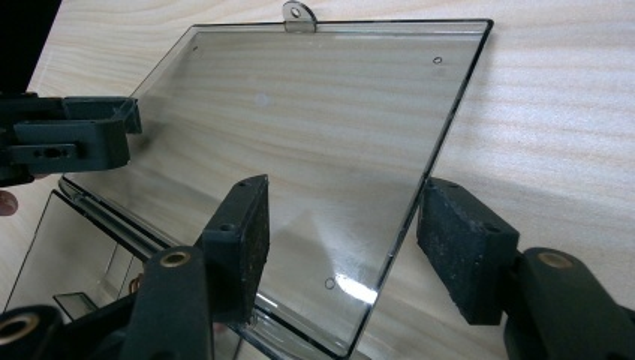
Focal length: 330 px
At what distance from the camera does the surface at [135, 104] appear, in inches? 7.8 inches
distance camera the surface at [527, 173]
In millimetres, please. 105 millimetres
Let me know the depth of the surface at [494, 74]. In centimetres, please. 11.6 centimetres
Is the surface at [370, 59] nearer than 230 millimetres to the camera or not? yes
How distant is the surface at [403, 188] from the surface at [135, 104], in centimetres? 16.8 centimetres
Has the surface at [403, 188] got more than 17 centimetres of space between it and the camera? no
